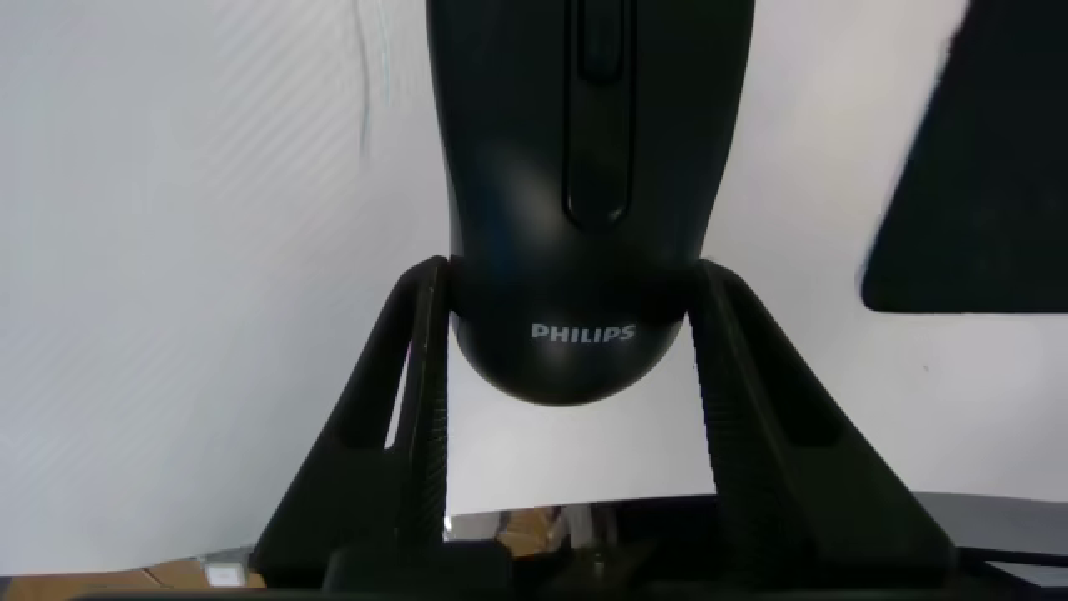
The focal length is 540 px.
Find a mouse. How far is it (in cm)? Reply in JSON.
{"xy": [588, 85], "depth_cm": 8.7}
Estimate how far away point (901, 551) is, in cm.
6.4
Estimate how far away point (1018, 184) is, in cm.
22.2
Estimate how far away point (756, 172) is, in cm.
21.1
